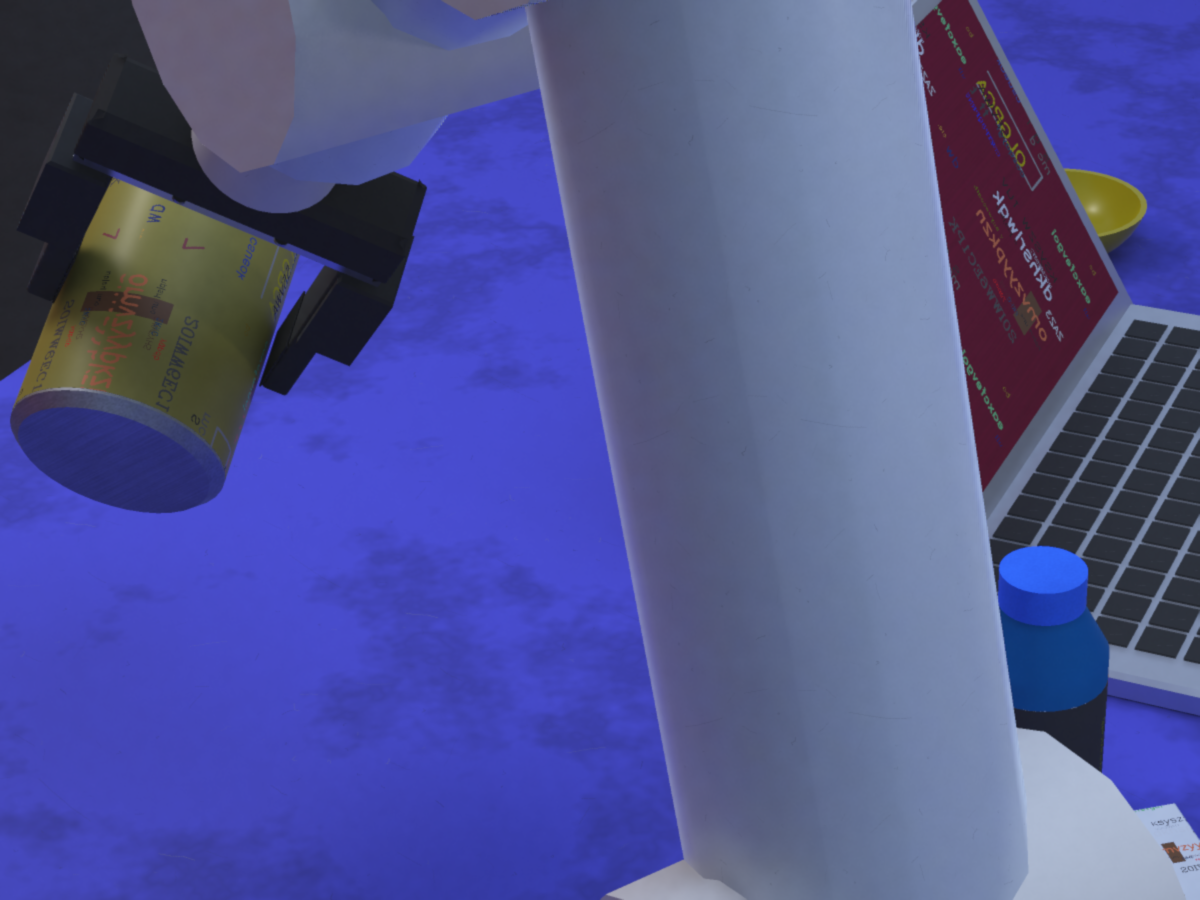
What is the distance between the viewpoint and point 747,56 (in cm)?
55.3

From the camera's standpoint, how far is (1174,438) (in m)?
1.190

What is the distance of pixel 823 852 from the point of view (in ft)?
1.986

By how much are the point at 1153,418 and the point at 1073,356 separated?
5.3cm

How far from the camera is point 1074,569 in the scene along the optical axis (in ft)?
3.072

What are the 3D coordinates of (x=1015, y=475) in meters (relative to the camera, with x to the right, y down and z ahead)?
(0.177, 0.011, 1.169)

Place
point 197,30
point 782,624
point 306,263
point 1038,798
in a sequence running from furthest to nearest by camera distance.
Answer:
1. point 306,263
2. point 197,30
3. point 1038,798
4. point 782,624

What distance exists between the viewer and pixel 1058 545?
1119 millimetres

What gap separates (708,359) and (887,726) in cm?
9.1

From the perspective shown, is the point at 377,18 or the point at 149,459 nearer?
the point at 377,18

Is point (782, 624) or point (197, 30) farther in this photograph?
point (197, 30)

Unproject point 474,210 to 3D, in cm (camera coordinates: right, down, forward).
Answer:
(-6.6, -12.6, 144.9)

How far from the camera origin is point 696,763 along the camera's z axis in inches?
24.31

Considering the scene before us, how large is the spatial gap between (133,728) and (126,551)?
0.428 ft

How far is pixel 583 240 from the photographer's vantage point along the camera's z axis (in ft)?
1.929

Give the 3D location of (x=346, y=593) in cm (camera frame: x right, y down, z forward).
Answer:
(-10.4, 5.9, 113.2)

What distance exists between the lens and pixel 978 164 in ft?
4.004

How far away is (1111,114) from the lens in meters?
1.526

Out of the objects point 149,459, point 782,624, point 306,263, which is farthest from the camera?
point 306,263

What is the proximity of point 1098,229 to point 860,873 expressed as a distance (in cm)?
83.2

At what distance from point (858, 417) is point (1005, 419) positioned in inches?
23.97

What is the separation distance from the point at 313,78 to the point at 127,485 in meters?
0.281

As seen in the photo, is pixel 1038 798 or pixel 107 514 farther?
pixel 107 514
